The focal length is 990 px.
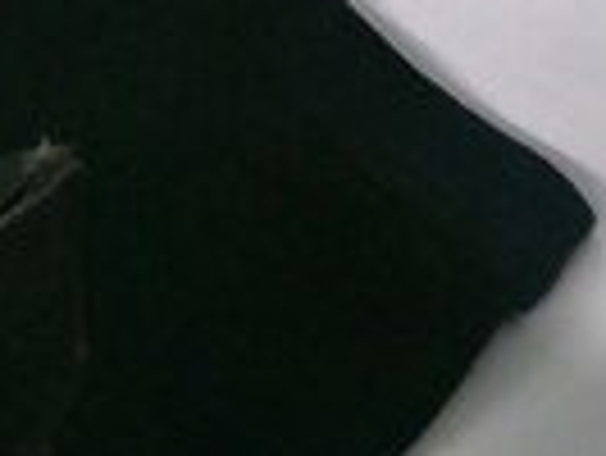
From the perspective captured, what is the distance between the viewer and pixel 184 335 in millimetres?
146

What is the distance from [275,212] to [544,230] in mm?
39

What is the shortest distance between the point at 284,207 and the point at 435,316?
0.03 meters

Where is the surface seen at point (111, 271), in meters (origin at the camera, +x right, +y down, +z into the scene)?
(-0.028, 0.006, 0.154)

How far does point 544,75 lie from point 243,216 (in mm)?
49

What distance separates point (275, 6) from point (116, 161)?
35 millimetres

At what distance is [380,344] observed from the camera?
0.14m

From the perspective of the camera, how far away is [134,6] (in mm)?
170

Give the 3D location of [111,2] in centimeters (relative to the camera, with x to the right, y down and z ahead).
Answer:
(-3.2, -3.9, 17.2)

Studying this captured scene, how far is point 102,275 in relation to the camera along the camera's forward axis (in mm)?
154

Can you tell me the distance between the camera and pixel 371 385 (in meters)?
0.14

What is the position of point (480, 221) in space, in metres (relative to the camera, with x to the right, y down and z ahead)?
(0.025, -0.001, 0.135)

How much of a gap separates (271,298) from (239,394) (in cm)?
1.4

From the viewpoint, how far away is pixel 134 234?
15.4cm

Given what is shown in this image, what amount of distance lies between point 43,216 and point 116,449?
66 mm

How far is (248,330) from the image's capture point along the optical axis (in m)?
0.14

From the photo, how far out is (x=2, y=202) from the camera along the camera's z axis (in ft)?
0.26

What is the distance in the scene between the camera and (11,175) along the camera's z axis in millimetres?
85
